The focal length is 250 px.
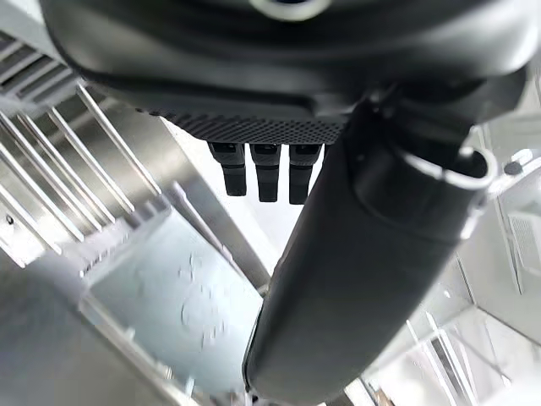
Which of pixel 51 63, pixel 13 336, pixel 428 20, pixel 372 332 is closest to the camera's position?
pixel 428 20

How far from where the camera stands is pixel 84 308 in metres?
0.13

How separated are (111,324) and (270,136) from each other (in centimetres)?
12.7

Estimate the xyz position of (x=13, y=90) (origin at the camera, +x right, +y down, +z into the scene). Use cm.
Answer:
(-17.9, -8.4, 16.1)

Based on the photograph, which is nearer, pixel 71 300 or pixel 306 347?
pixel 306 347

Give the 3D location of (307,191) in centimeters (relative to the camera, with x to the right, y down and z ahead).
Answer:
(1.6, -1.7, 16.7)

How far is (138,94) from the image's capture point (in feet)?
0.16

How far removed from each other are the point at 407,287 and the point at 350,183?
0.081ft

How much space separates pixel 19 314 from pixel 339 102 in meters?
0.18

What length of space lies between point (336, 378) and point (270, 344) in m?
0.02

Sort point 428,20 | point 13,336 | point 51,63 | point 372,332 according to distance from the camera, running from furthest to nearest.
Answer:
point 51,63 → point 13,336 → point 372,332 → point 428,20

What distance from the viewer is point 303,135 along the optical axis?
0.08 metres

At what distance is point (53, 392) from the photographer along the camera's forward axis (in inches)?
4.85

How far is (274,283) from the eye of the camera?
6.8 centimetres

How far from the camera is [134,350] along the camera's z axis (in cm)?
13.5

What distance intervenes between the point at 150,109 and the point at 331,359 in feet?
0.25

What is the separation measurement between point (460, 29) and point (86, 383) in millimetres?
195

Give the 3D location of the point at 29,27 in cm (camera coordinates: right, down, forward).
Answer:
(-13.9, -10.3, 13.1)

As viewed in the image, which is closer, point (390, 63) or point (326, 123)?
point (390, 63)

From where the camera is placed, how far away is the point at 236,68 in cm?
4.1

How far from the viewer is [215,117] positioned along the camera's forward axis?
69 mm

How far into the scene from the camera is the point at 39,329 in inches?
4.86

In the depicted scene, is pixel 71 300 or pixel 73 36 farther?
pixel 71 300
